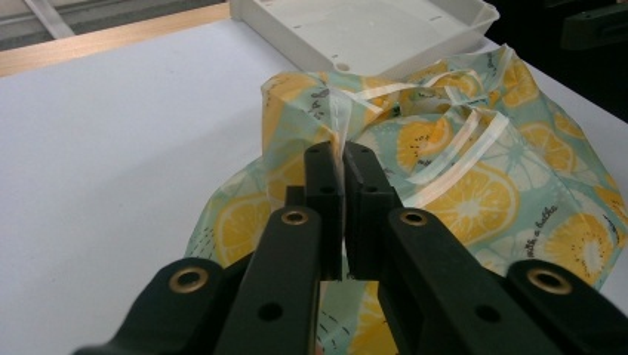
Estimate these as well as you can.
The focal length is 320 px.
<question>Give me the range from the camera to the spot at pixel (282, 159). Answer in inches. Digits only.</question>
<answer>5.5</answer>
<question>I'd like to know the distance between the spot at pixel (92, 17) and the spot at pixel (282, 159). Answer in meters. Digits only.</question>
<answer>1.641</answer>
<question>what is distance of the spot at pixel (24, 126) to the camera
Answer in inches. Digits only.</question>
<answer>9.1</answer>
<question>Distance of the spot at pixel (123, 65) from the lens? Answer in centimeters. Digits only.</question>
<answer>28.8</answer>
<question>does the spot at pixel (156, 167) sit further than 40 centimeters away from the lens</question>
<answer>No</answer>
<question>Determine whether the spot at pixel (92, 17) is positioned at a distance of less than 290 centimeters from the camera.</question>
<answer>Yes</answer>
